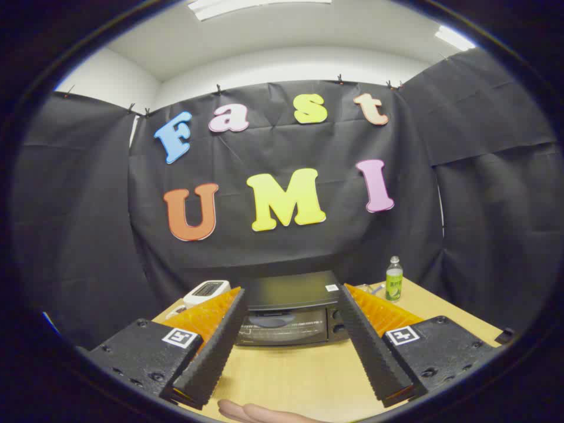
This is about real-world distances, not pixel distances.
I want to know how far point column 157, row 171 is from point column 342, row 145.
40.6 inches

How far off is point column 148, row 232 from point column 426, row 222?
58.5 inches

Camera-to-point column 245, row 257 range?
32.7 inches

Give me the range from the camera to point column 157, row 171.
35.0 inches

